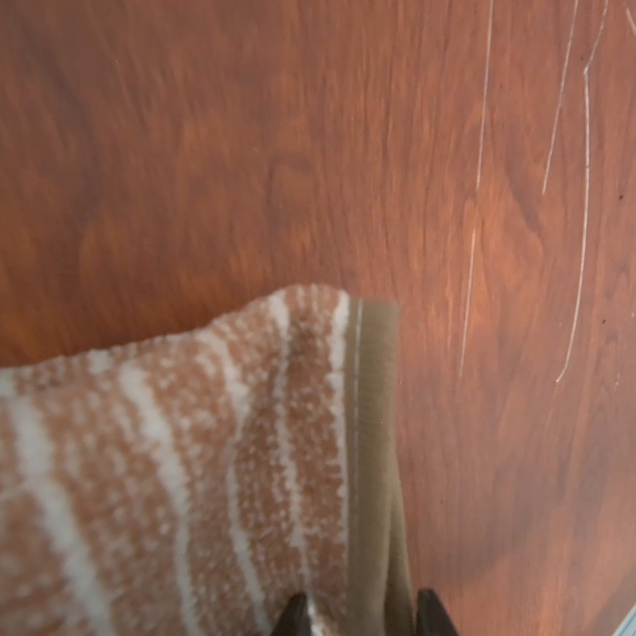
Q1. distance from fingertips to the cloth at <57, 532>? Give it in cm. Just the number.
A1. 6.3

